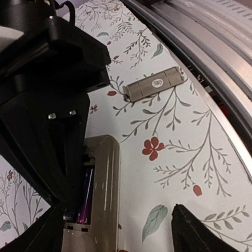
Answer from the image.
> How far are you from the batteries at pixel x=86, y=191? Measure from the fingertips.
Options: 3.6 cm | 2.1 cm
3.6 cm
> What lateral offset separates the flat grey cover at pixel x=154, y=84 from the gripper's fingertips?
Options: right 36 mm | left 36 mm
right 36 mm
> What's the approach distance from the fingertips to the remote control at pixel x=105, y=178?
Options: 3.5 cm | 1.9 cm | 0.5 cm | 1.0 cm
3.5 cm
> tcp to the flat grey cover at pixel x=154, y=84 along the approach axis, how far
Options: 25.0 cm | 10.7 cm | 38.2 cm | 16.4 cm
10.7 cm
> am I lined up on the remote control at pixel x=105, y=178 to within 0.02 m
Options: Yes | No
Yes
